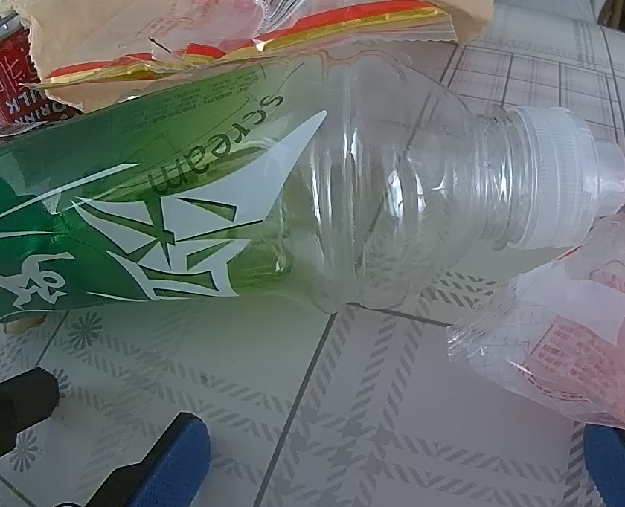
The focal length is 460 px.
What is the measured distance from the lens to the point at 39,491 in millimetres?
116

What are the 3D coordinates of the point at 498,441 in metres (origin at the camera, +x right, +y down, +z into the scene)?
(0.049, 0.051, 0.110)

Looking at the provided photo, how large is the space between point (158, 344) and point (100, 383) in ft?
0.080

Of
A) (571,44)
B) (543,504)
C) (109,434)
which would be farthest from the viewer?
(571,44)

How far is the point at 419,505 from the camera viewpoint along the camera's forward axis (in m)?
0.103

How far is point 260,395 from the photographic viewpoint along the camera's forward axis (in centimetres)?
13.1

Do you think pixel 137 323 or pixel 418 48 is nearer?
pixel 137 323

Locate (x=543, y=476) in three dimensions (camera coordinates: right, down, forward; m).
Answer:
(0.059, 0.059, 0.100)

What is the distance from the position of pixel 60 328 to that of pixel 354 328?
11.1 centimetres

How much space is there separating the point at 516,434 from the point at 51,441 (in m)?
0.145

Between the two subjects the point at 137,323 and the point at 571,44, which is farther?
the point at 571,44

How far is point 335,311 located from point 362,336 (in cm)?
1.1

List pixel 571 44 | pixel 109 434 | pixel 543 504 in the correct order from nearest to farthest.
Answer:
pixel 543 504
pixel 109 434
pixel 571 44

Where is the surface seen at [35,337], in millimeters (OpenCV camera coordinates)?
(-110, 29, 155)

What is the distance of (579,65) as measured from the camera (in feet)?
0.788

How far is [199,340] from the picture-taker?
14.5 centimetres

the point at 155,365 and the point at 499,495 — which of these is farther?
the point at 155,365

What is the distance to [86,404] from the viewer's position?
134 mm

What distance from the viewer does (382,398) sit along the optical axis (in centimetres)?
12.4

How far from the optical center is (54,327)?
0.157 m

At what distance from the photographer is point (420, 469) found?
0.358 feet

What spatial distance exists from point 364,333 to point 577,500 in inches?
3.14

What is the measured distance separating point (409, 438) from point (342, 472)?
0.020m
